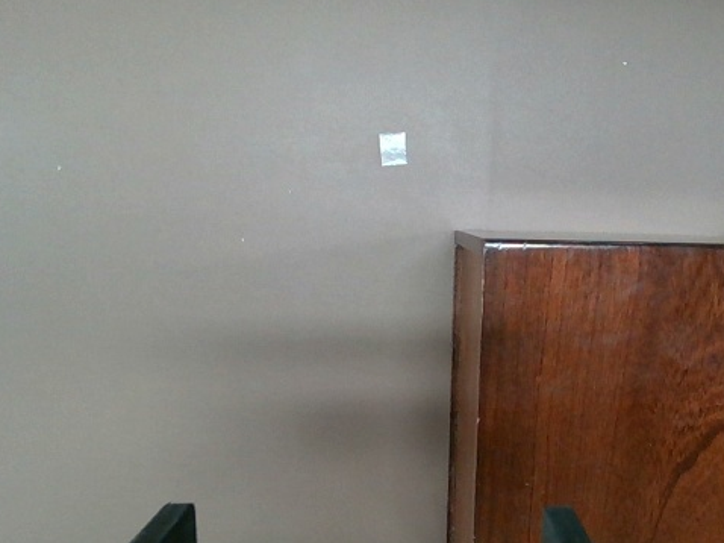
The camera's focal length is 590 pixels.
depth reading for the surface at (73, 332) (metres): 0.590
real distance the surface at (6, 278) to the surface at (288, 484) (metres): 0.339
measured depth of the surface at (41, 369) (metres): 0.595
the surface at (270, 5) camera distance (metres): 0.550
the surface at (723, 128) → the surface at (73, 332) length (metres): 0.656
the surface at (270, 5) / the surface at (41, 369) distance (metres): 0.413
the surface at (6, 278) z distance from camera (metres): 0.589
